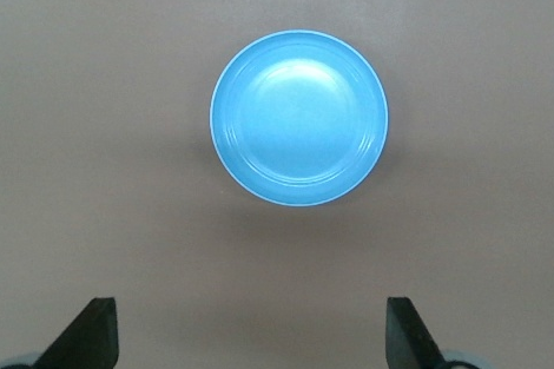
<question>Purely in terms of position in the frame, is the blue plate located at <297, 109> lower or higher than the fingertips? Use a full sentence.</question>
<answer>In the frame, the blue plate located at <297, 109> appears higher than the fingertips.</answer>
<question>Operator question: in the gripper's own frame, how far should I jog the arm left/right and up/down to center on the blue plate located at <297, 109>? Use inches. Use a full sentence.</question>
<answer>To line the gripper up with the blue plate located at <297, 109> in its own frame, it should move 1.1 inches to the right and 2.4 inches up.</answer>
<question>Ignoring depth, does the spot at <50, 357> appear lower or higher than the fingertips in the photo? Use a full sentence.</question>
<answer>The spot at <50, 357> is lower in the photo.</answer>
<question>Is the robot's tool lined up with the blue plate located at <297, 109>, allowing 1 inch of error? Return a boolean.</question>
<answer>false</answer>
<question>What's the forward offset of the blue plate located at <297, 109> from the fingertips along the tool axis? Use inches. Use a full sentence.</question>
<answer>The remaining forward travel before the fingers are even with the blue plate located at <297, 109> is 14.5 inches.</answer>
